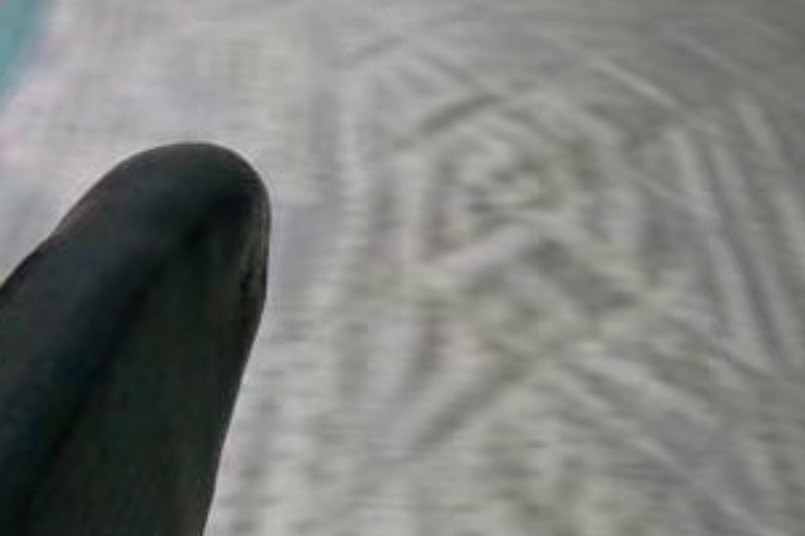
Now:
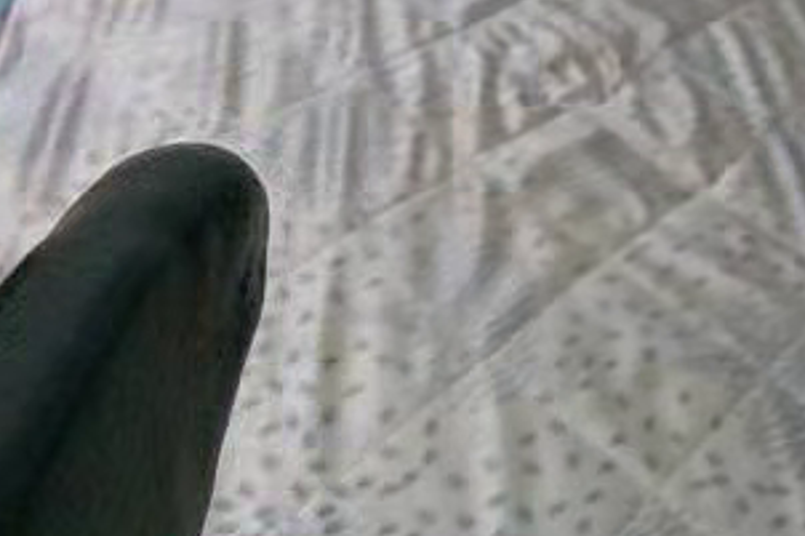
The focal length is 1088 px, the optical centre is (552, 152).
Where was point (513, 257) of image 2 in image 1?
[445, 366]
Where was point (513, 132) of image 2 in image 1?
[458, 241]
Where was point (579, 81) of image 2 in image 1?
[530, 190]
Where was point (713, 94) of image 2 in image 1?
[663, 200]
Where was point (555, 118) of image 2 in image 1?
[502, 227]
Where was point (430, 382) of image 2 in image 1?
[349, 493]
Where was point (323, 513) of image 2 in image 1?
out of view
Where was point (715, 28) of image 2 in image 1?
[672, 133]
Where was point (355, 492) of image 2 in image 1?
out of view
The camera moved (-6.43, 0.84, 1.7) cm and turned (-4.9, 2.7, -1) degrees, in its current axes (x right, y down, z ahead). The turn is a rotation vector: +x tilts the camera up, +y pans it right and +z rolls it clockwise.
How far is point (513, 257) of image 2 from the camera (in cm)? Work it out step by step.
Match in image 1: (445, 366)
Lens distortion: small
With the camera's turn undone = (445, 366) rotated by (4.9, -2.7, 1) degrees = (392, 269)
Disparity in x = 392 - 513 = -121 px
Pixels from centre = 392 - 552 = -160 px
Depth = (focal length * move right - pixels from centre * move ahead) / disparity = (1088 * (-6.43) - (-160) * 1.7) / (-121) = (-6995.84 - (-272)) / (-121) = -6723.84 / (-121) = 55.6 cm
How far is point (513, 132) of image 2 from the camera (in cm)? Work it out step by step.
Match in image 1: (458, 241)
Lens distortion: small
With the camera's turn undone = (458, 241) rotated by (4.9, -2.7, 1) degrees = (406, 146)
Disparity in x = 406 - 513 = -107 px
Pixels from centre = 406 - 552 = -146 px
Depth = (focal length * move right - pixels from centre * move ahead) / disparity = (1088 * (-6.43) - (-146) * 1.7) / (-107) = (-6995.84 - (-248.2)) / (-107) = -6747.64 / (-107) = 63.1 cm
